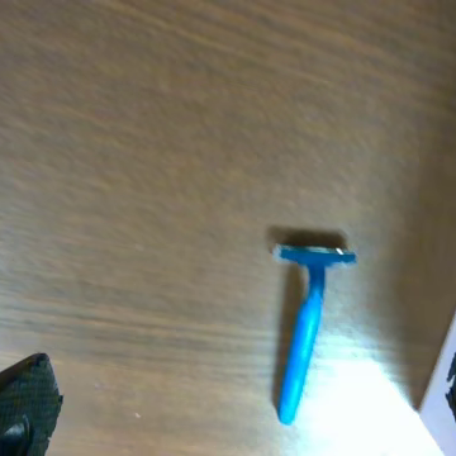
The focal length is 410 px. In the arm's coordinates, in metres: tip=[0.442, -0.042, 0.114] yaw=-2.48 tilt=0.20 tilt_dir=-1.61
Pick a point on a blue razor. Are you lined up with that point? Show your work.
Blue razor: at (317, 259)
Going straight down, the gripper lands at: (225, 224)
Offset right in the picture ≈ 0.046 m
Offset up in the picture ≈ -0.017 m
Picture right, in the arm's axes = (cos(yaw), sin(yaw)) = (cos(-2.48), sin(-2.48)) = (-0.789, -0.614)
Picture up, in the arm's axes = (-sin(yaw), cos(yaw)) = (0.614, -0.789)
Move = offset right × picture right + offset up × picture up = 0.046 × (-0.789, -0.614) + (-0.017) × (0.614, -0.789) = (-0.047, -0.015) m
Goal = tip + move = (0.442, -0.042) + (-0.047, -0.015) = (0.395, -0.057) m
Length of the move = √((-0.047)² + (-0.015)²) = 0.049 m
Lined up (within 0.02 m)? 0.049 ≥ 0.02, so no
